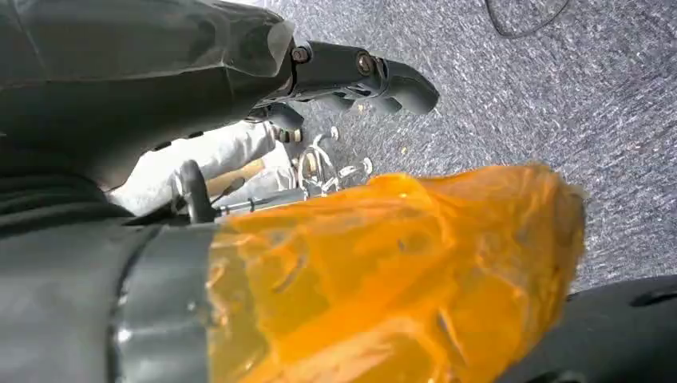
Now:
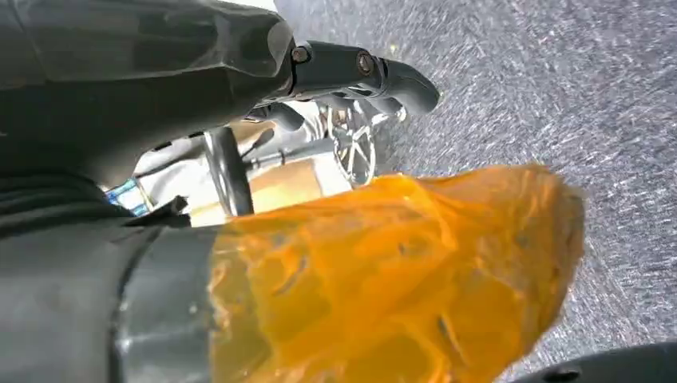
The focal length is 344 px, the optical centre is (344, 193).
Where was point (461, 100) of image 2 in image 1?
[421, 155]
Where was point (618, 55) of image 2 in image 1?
[548, 120]
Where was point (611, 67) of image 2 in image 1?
[544, 130]
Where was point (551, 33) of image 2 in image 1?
[495, 100]
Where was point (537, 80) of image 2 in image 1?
[486, 139]
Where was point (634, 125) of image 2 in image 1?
[567, 179]
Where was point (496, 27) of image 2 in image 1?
[450, 93]
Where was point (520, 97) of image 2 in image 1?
[472, 154]
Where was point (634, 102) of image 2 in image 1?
[565, 160]
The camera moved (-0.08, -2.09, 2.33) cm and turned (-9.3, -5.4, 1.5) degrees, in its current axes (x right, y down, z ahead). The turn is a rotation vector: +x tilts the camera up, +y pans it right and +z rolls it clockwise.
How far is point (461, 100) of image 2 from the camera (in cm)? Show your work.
In image 1: (421, 155)
Lens distortion: small
Corrected for the turn = (421, 155) rotated by (9.3, 5.4, -1.5) degrees = (457, 92)
Shift in y = 92 - 100 = -8 px, too small to triangulate
Depth by eye: about 70.6 cm
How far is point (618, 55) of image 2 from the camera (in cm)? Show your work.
In image 1: (548, 120)
Lens distortion: small
Corrected for the turn = (548, 120) rotated by (9.3, 5.4, -1.5) degrees = (604, 45)
Shift in x = 604 - 618 = -14 px
Pixels from centre = 604 - 344 = 260 px
Depth = (focal length * move right - pixels from centre * move ahead) / shift = (344 * (-0.08) - 260 * 2.33) / (-14) = (-27.52 - 605.8) / (-14) = -633.32 / (-14) = 45.2 cm
